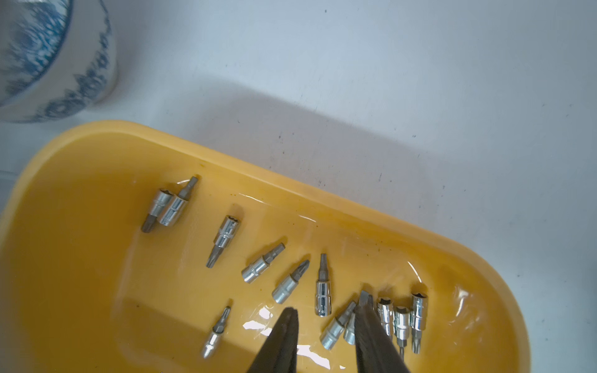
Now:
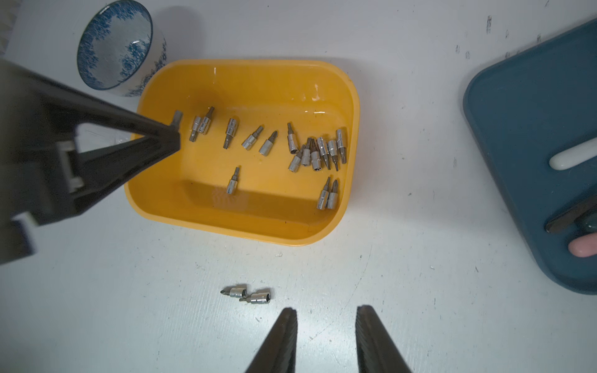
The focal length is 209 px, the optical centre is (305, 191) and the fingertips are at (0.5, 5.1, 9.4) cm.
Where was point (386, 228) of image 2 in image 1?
out of view
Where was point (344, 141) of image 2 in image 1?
[422, 319]
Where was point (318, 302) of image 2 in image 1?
out of view
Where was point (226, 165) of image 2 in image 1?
[206, 294]
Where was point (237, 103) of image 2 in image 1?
[243, 188]
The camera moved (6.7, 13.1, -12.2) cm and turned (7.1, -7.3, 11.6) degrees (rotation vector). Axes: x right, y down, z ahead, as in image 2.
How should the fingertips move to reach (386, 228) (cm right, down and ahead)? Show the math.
Same point in image 1: out of view, so can't triangulate
Depth ≈ 23.1 cm
Right of the camera ≈ 8.8 cm
Down from the camera ≈ 3.8 cm
Offset = (right, down, depth) - fingertips = (8.8, 3.8, 23.1) - (0.5, 5.1, 9.4) = (8.3, -1.3, 13.7) cm
Between the fingers? no
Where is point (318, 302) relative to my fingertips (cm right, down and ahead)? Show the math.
Same point in image 1: out of view, so can't triangulate
Depth ≈ 23.2 cm
Right of the camera ≈ 1.4 cm
Down from the camera ≈ 11.4 cm
Offset = (right, down, depth) - fingertips = (1.4, 11.4, 23.2) - (0.5, 5.1, 9.4) = (0.9, 6.3, 13.8) cm
Between the fingers? no
